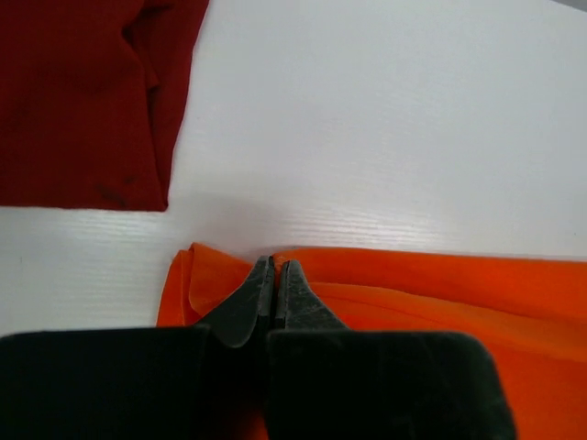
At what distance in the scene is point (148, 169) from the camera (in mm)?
202

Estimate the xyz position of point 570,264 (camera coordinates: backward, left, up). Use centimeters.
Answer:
(-29.4, -22.7, -3.3)

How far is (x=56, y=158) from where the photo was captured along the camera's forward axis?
18.7 cm

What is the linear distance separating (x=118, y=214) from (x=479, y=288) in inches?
9.93

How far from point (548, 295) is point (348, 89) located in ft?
0.72

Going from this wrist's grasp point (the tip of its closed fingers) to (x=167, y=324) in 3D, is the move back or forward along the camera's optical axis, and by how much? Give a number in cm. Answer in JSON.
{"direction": "forward", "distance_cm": 6.5}

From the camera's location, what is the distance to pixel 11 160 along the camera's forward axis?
0.18 metres

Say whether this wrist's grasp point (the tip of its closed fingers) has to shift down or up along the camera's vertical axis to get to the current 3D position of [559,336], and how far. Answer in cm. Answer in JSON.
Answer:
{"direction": "down", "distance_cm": 7.1}

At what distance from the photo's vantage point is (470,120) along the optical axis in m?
0.28

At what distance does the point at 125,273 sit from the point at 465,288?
0.761 feet

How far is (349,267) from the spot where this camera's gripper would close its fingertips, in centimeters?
10.4

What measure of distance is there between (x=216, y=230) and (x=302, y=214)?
5.7 centimetres

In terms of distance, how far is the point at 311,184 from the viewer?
0.24 m

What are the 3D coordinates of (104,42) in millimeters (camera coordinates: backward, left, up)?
(-179, 97, 92)

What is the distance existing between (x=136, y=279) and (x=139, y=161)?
70 mm

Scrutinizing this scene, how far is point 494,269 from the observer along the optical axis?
10.65 inches

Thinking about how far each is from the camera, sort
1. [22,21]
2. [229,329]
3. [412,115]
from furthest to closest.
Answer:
[412,115] > [22,21] > [229,329]

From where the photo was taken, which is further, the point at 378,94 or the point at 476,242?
the point at 476,242

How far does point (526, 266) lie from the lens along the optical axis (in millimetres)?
280

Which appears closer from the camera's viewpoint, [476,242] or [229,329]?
[229,329]

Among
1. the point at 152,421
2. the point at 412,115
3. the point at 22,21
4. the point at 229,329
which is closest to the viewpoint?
the point at 152,421

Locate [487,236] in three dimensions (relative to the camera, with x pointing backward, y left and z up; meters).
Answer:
(-0.280, -0.150, -0.009)

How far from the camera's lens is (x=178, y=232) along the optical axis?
8.68 inches

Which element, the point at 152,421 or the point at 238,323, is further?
the point at 238,323

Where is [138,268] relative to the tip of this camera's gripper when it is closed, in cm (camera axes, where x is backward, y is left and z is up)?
(-6.6, 8.9, -1.0)

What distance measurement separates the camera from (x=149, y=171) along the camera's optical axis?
20.2cm

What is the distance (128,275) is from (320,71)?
181 millimetres
